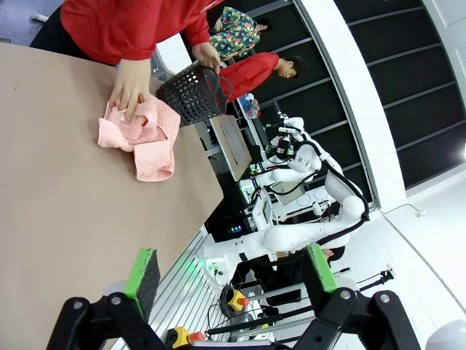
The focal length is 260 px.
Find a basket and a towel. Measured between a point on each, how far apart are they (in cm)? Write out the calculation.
Basket: at (193, 92), depth: about 89.9 cm
Towel: at (149, 136), depth: about 64.1 cm
Difference across the image: about 21.1 cm
Depth difference = 89.9 - 64.1 = 25.8 cm
Distance = sqrt(difference across the image^2 + depth difference^2) = sqrt(21.1^2 + 25.8^2) = 33.3 cm
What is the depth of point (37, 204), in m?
0.34
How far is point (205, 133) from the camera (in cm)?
276.8
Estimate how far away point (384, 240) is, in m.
3.69
